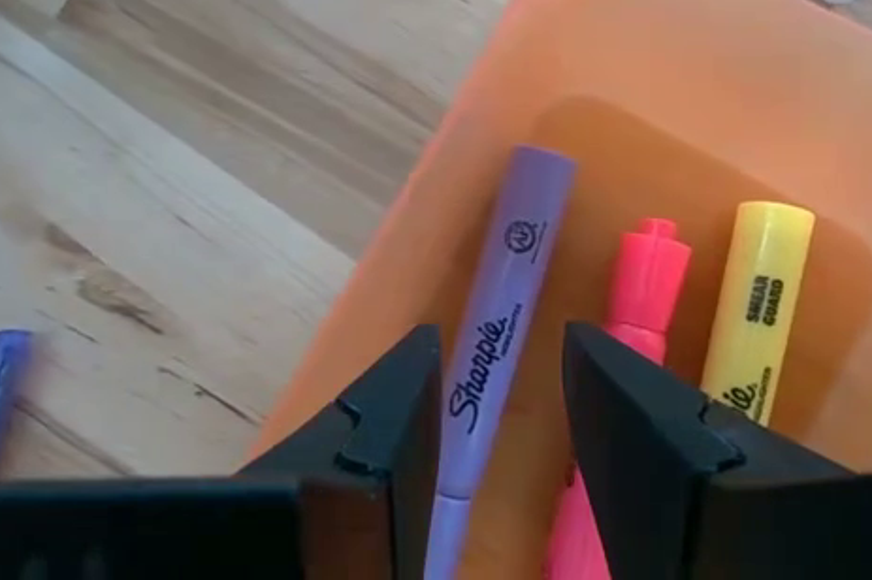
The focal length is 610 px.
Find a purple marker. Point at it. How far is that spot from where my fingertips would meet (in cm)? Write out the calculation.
Where the fingertips would meet: at (510, 343), depth ≈ 10.9 cm
Purple marker: at (494, 326), depth ≈ 15.5 cm
Forward = object depth − fingertip depth = 15.5 − 10.9 = 4.6 cm
Right of the fingertips ≈ 0.0 cm
Down from the fingertips ≈ 0.4 cm
Distance = √(forward² + right² + down²) = √(4.6² + 0.0² + 0.4²) = 4.6 cm
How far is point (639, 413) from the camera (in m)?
0.071
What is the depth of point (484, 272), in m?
0.159
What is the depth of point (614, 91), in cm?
17.9
